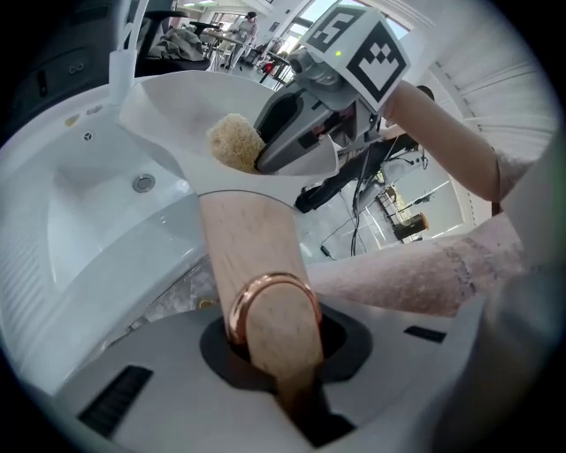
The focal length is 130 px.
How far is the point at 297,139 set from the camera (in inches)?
4.62

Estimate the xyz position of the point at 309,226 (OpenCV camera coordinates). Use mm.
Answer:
(304, 17, 1472)

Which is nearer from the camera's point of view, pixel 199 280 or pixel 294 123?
pixel 294 123

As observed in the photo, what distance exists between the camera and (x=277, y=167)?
14.8 centimetres

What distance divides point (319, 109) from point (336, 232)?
5.846 feet

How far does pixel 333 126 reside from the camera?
115mm

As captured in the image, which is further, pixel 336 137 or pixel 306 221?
pixel 306 221

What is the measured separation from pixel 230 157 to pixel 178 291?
87.5cm

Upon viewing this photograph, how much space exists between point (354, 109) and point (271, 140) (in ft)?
0.290

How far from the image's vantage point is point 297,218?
1.417m

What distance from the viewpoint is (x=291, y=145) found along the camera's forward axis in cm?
12.3

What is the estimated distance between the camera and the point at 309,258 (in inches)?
50.59

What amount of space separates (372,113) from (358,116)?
0.069 ft

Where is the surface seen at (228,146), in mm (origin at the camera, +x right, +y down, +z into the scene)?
(-53, -78, 115)

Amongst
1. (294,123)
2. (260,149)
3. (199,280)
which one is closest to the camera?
(294,123)

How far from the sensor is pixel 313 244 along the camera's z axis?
4.569ft

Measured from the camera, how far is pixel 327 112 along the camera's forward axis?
0.304ft

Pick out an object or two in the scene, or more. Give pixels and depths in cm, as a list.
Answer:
- scrubber (235, 141): 11.4 cm
